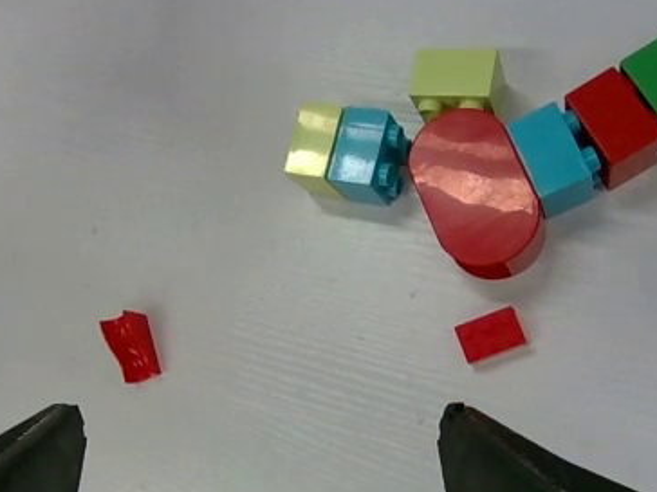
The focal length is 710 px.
Suppose another picture is butted against this photo's left edge. Is the red half-round nearer that shared border than the opposite edge?
=> no
Would pulling the red half-round to the right bring it closer to the centre of the photo?
=> no
Because of the small red brick at pixel <490, 334>, which side of the frame is the risky lane, right or left?
=> right
